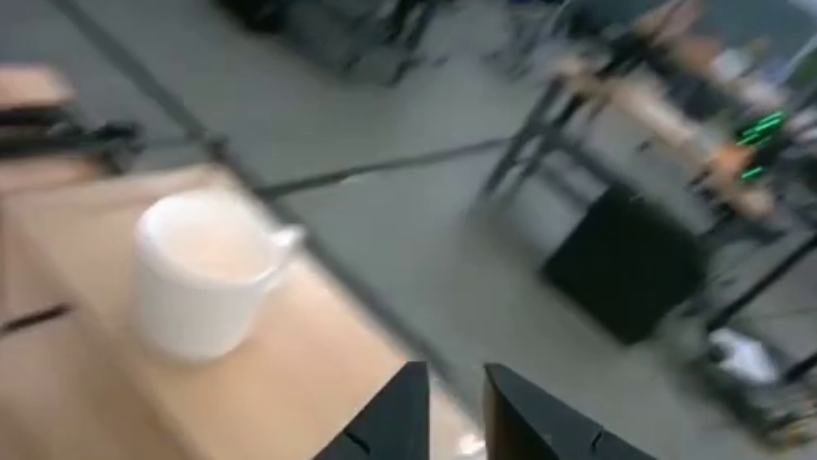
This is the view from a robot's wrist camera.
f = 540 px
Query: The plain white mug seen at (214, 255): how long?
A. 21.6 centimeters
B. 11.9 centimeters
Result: B
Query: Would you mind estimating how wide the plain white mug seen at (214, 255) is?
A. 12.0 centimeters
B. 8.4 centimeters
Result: B
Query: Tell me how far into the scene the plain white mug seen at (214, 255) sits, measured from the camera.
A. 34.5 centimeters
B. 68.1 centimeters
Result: A
